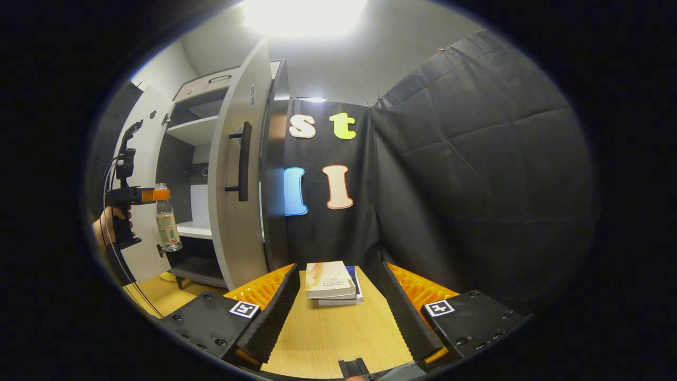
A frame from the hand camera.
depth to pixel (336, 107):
120.2 centimetres.
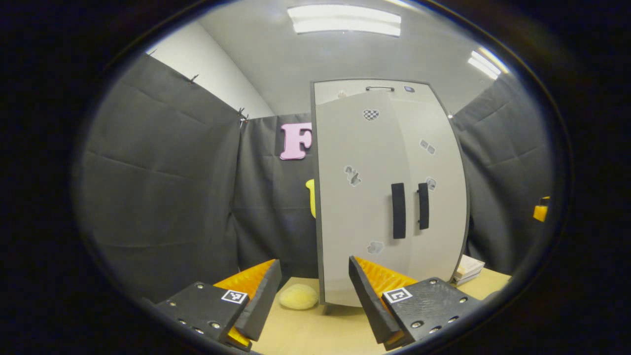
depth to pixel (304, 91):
192.0 centimetres.
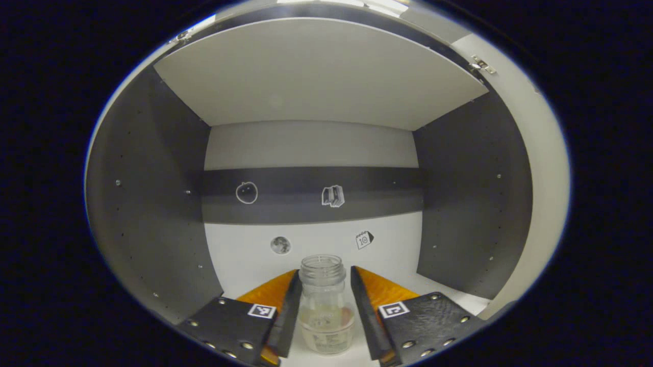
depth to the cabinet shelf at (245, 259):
27.4 centimetres.
